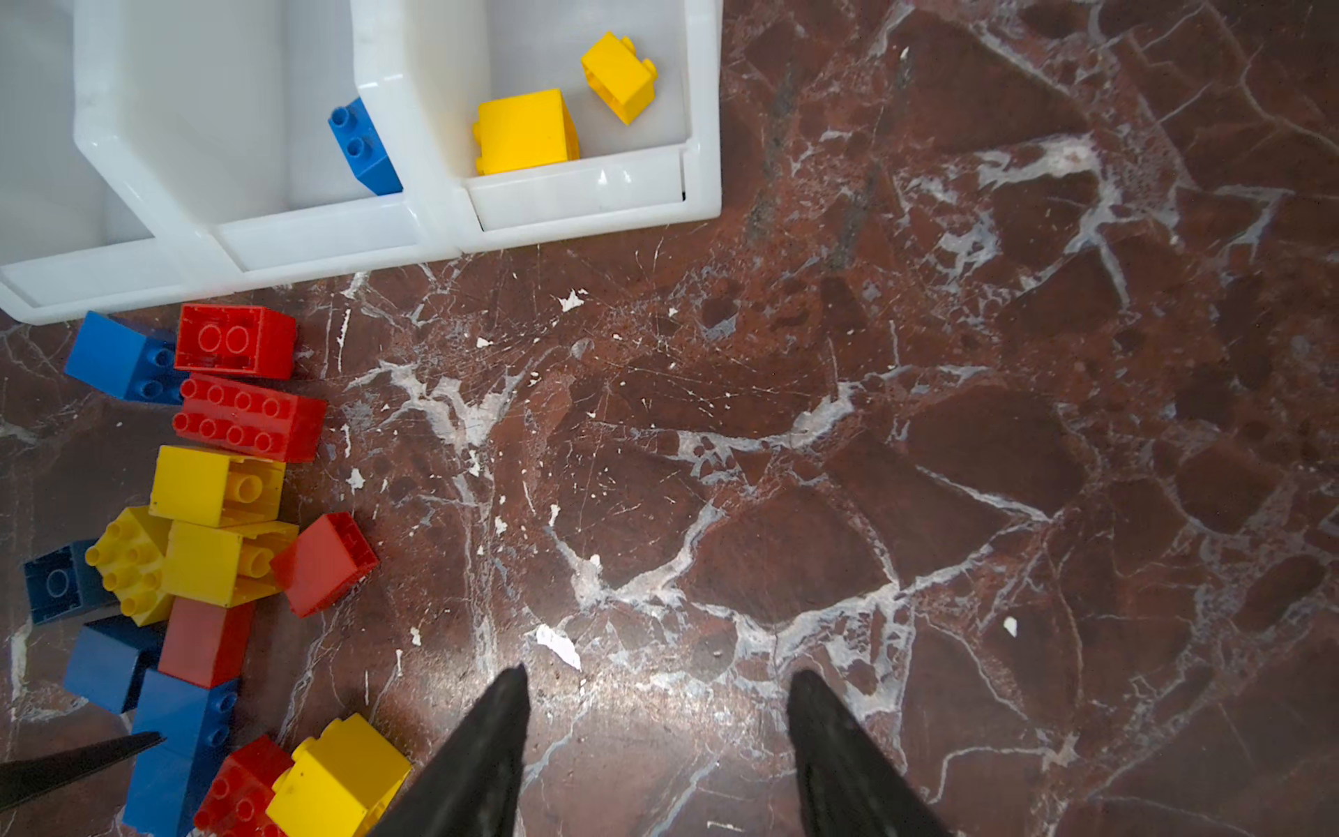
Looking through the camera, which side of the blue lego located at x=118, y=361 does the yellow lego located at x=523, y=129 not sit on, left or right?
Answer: Left
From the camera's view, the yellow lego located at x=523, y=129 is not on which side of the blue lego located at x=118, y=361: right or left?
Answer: Left
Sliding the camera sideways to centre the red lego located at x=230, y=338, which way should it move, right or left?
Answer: Left
